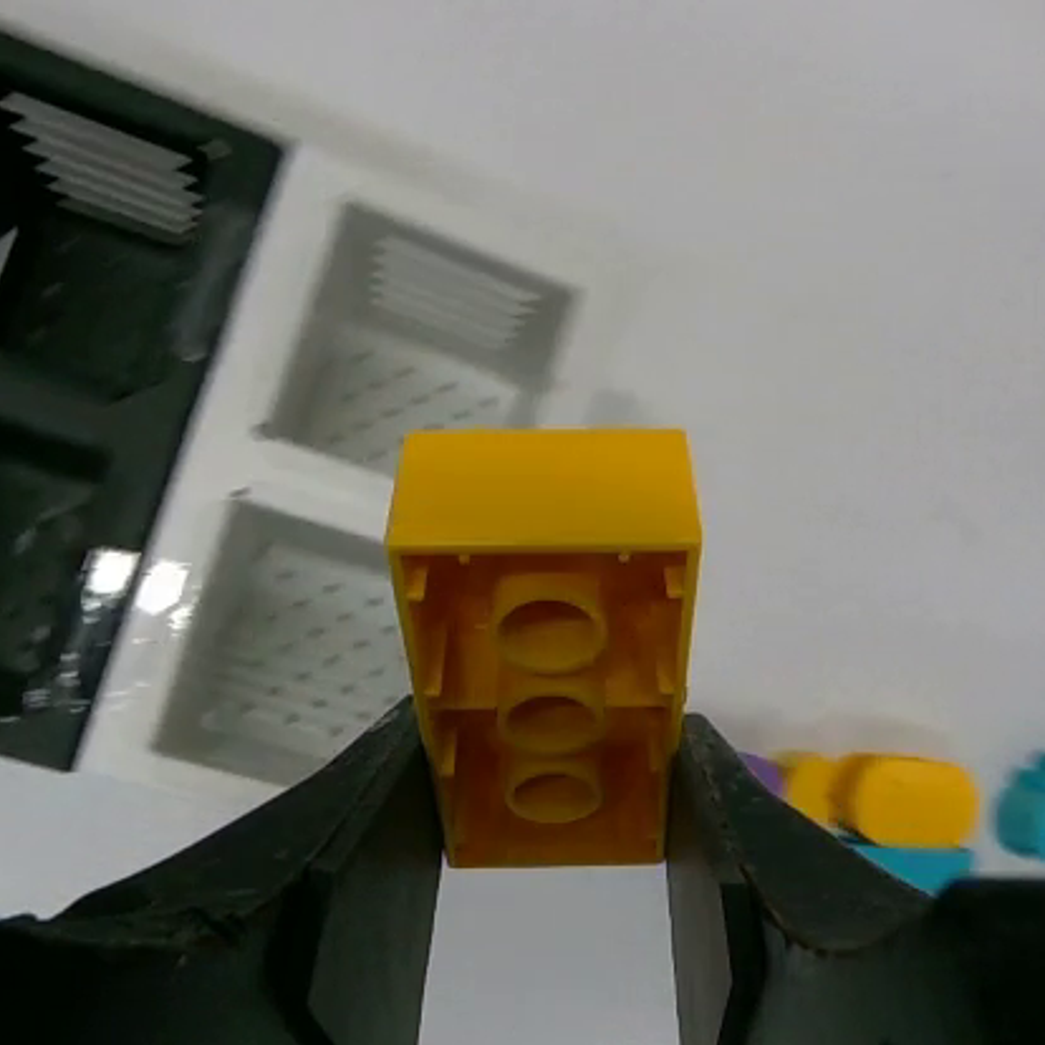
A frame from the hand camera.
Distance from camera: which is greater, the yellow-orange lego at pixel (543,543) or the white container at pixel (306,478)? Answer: white container
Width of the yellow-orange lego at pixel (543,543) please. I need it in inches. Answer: 1.2
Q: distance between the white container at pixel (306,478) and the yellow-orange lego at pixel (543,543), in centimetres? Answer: 19.9
